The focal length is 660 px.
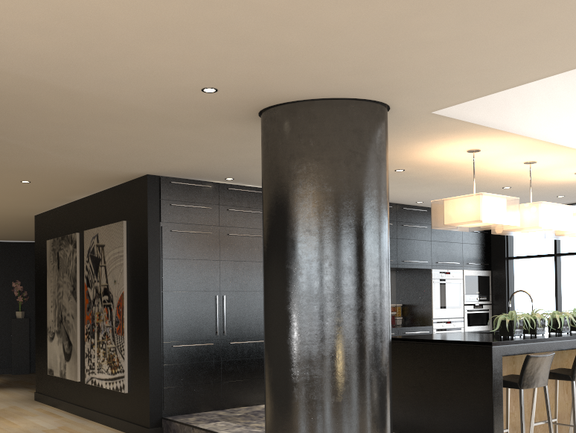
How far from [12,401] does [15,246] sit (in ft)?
16.3

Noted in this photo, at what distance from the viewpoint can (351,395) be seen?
4.22m

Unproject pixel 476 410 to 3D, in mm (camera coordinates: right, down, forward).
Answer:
(1485, 1517, 5065)

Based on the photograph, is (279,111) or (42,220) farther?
(42,220)

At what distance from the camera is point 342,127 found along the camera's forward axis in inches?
175

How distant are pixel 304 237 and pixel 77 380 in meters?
4.95

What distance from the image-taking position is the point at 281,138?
4532 millimetres

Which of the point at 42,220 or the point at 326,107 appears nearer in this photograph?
the point at 326,107

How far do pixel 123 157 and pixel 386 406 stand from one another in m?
3.32

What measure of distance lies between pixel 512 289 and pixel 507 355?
208 inches

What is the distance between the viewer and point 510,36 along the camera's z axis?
3519 mm

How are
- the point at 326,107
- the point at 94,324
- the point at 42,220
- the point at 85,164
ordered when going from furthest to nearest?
the point at 42,220 → the point at 94,324 → the point at 85,164 → the point at 326,107

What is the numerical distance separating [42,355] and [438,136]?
6599mm

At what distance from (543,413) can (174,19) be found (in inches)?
207

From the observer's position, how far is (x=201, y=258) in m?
7.08

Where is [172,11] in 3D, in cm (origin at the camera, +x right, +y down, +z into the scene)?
(-53, -93, 313)

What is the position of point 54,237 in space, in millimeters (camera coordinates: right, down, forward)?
(-3209, 286, 8987)

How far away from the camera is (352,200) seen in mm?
4392

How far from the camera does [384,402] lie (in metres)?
4.31

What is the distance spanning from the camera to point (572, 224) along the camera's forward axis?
6475mm

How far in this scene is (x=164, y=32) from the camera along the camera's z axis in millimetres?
3363

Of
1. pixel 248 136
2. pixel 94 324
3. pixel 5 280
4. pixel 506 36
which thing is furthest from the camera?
pixel 5 280

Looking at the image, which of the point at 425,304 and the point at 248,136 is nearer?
the point at 248,136
